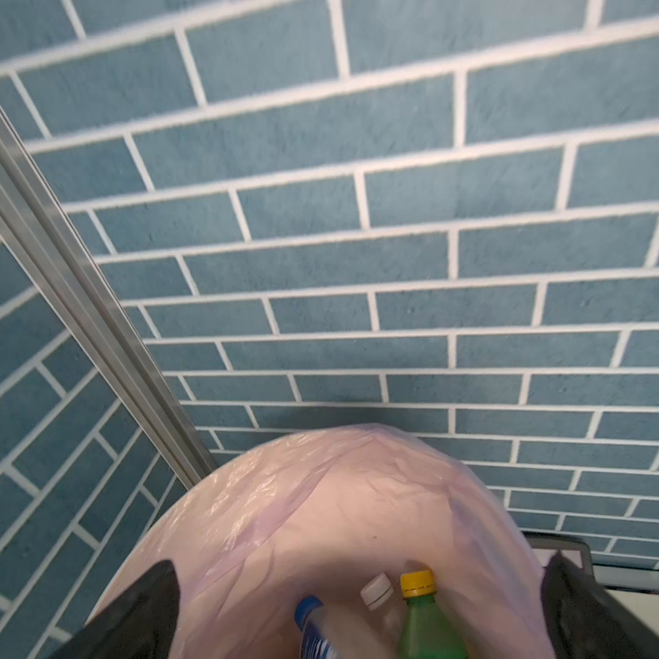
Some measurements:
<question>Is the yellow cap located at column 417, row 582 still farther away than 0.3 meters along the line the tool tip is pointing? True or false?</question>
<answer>false</answer>
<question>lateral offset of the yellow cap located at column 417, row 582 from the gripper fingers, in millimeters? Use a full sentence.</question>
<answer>The lateral shift required before the jaws line up with the yellow cap located at column 417, row 582 is 59 millimeters right.</answer>
